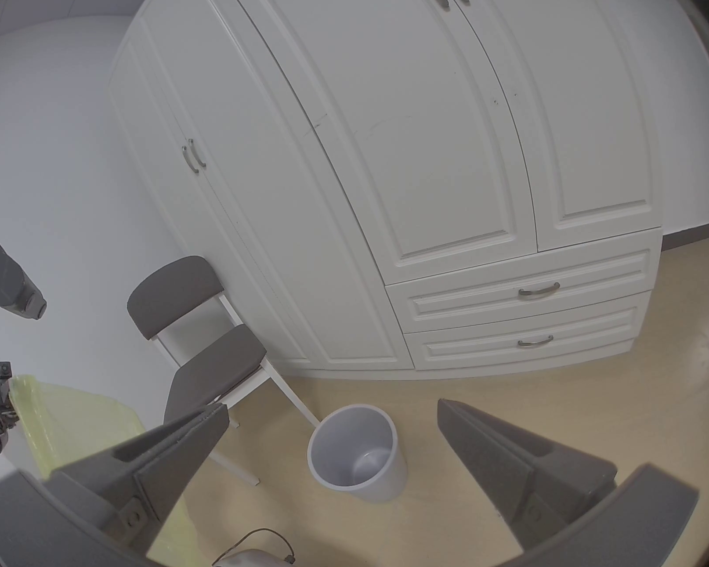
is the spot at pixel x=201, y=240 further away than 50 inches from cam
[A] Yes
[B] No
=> B
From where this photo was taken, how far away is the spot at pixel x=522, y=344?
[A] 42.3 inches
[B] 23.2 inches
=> B
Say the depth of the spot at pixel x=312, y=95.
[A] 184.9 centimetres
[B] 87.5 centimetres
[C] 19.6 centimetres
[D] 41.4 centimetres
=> D
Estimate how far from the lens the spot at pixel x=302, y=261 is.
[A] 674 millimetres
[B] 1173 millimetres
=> A
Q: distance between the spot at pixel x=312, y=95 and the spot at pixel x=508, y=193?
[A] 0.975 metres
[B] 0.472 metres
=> B
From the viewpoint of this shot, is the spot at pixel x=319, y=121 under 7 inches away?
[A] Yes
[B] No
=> B
